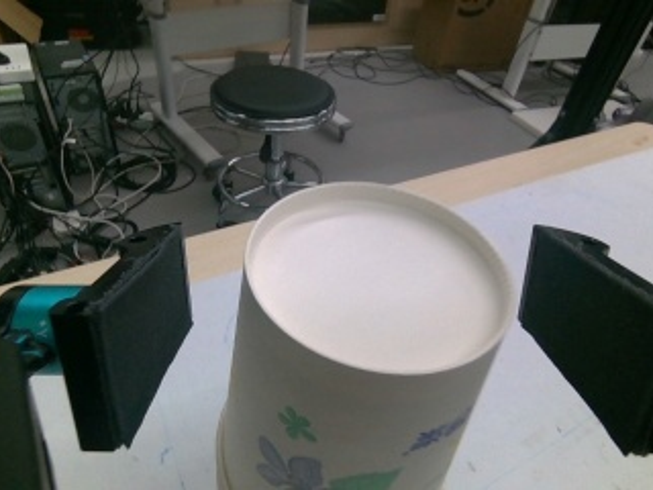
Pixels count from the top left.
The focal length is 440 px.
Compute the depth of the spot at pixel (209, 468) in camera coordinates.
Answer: 23 cm.
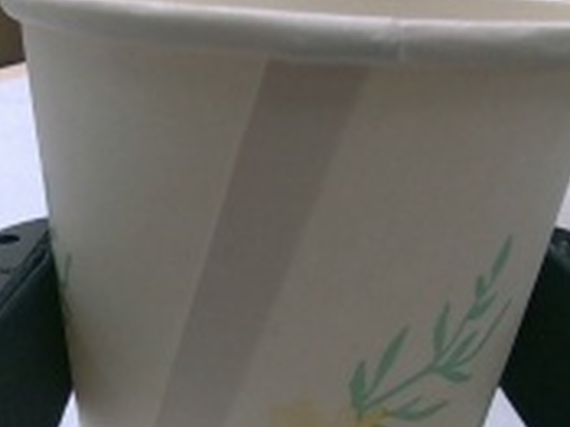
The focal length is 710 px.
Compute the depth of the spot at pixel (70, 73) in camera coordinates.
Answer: 7 cm.
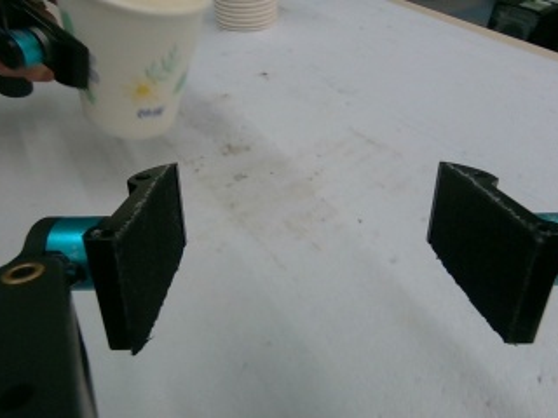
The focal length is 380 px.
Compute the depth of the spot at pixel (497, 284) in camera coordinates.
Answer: 8 cm.
